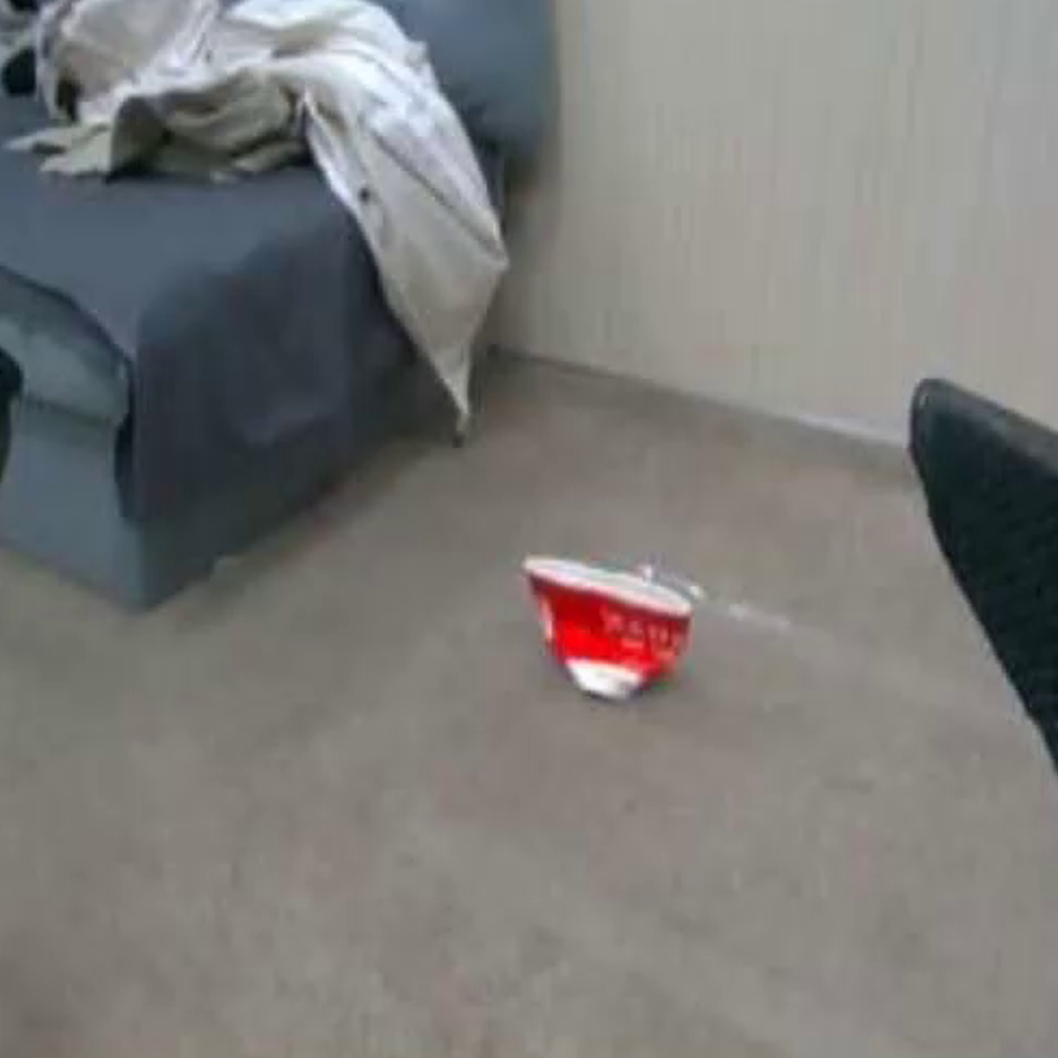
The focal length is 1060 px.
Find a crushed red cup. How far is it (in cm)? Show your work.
Position in the image: (617, 628)
Endpoints: (542, 620), (684, 647)
Span in the image = sqrt((684 - 542)^2 + (647 - 620)^2) = 145 px
Physical span: about 13.4 cm
Distance from the camera = focal length * physical span / span in the image = 1060 * 13.4 / 145 = 98.0 cm
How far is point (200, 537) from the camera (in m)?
1.153
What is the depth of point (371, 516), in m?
1.280
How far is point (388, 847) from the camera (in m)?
0.848
